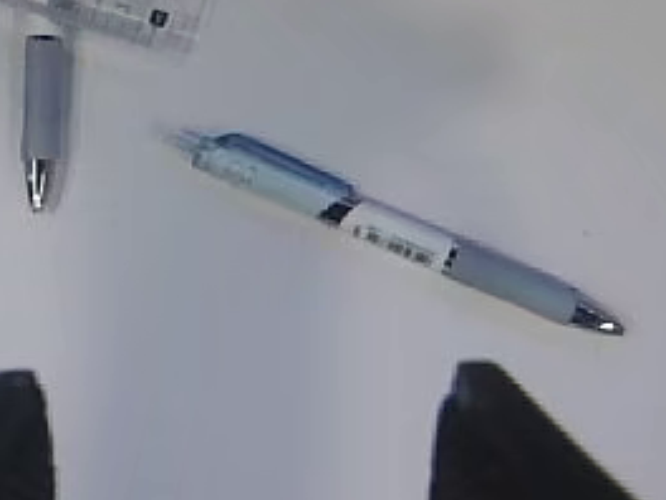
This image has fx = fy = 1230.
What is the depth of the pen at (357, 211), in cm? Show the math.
Physical size ≈ 14.7 cm
Edges: (177, 132), (621, 327)
Size in pixels = √((621 - 177)² + (327 - 132)²) = 485 px
Distance from the camera = focal length · physical size / size in pixels = 1230 · 14.7 / 485 = 37.3 cm
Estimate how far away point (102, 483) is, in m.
0.371
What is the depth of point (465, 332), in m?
0.375
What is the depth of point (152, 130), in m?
0.392
